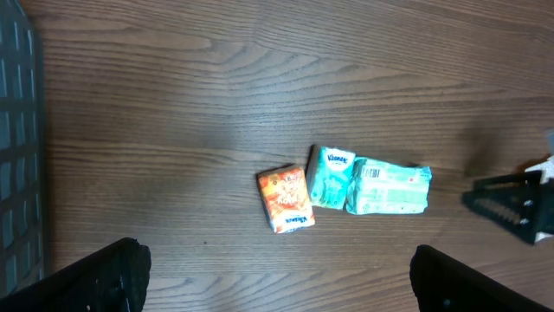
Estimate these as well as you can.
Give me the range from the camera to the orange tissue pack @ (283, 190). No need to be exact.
33 centimeters

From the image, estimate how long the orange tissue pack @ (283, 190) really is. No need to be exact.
8 centimeters

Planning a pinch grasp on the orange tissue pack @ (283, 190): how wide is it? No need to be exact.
5 centimeters

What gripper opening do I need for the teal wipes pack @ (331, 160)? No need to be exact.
5 centimeters

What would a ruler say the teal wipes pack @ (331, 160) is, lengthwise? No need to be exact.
7 centimeters

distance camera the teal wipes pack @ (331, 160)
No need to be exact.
34 centimeters

